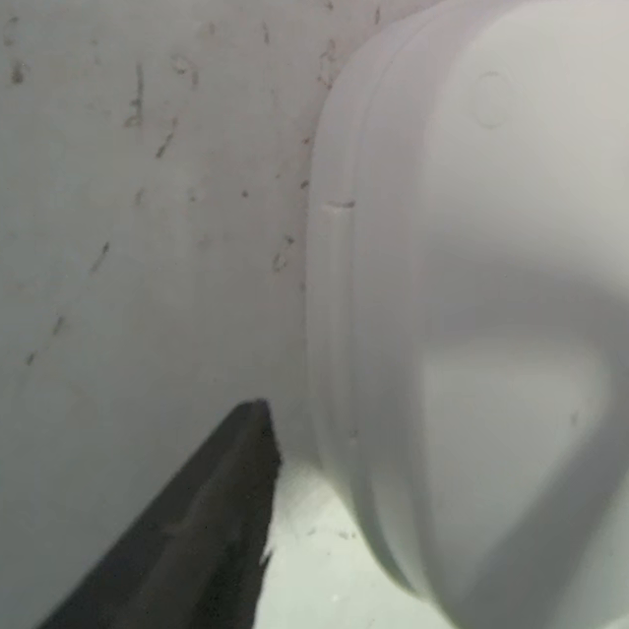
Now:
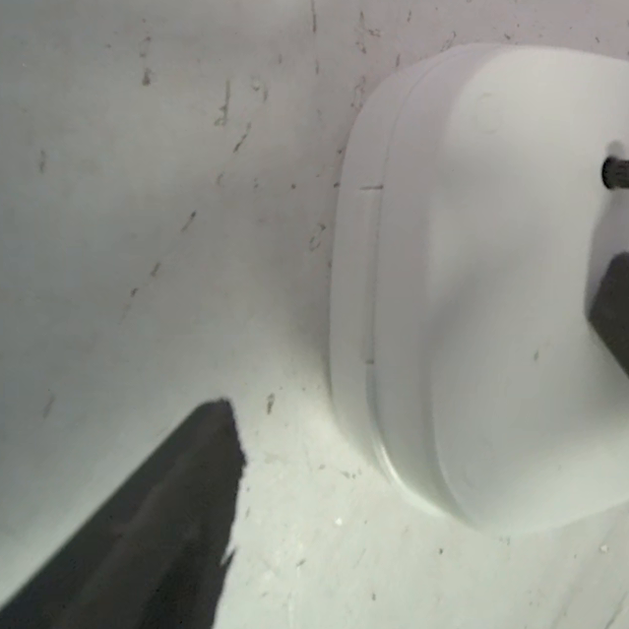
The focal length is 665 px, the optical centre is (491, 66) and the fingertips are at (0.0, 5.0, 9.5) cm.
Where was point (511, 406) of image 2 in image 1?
[542, 484]
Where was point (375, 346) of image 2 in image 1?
[357, 415]
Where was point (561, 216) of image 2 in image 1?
[602, 222]
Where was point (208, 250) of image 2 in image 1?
[131, 290]
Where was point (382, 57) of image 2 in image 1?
[356, 13]
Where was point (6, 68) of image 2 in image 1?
out of view
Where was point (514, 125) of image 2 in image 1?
[529, 111]
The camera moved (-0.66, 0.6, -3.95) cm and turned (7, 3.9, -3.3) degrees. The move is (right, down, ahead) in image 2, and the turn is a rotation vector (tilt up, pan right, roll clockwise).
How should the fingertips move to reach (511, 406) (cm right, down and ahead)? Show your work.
Same point in image 1: (542, 484)
Lens distortion: small
Corrected for the turn = (542, 484) rotated by (-7, -3.9, 3.3) degrees = (470, 608)
Shift in y = 608 - 406 = 202 px
Pixels from centre = 608 - 66 = 542 px
Depth = (focal length * move down - pixels from centre * move ahead) / shift = (665 * 0.6 - 542 * (-3.95)) / 202 = (399 - (-2140.9)) / 202 = 2539.9 / 202 = 12.6 cm
Right of the camera: about 0.4 cm
Down from the camera: about 6.0 cm
Offset = (right, down, depth) - fingertips = (0.4, 6.0, 12.6) - (0.0, 5.0, 9.5) = (0.4, 1.0, 3.1) cm
Between the fingers? no
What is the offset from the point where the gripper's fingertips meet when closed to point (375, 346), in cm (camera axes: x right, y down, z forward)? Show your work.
Same point in image 1: (357, 415)
Lens distortion: small
Corrected for the turn = (357, 415) rotated by (-7, -3.9, 3.3) degrees = (272, 523)
Shift in y = 523 - 346 = 177 px
Pixels from centre = 523 - 66 = 457 px
Depth = (focal length * move down - pixels from centre * move ahead) / shift = (665 * 0.6 - 457 * (-3.95)) / 177 = (399 - (-1805.15)) / 177 = 2204.15 / 177 = 12.5 cm
Right of the camera: about -2.2 cm
Down from the camera: about 4.9 cm
Offset = (right, down, depth) - fingertips = (-2.2, 4.9, 12.5) - (0.0, 5.0, 9.5) = (-2.2, -0.1, 3.0) cm
Between the fingers? no
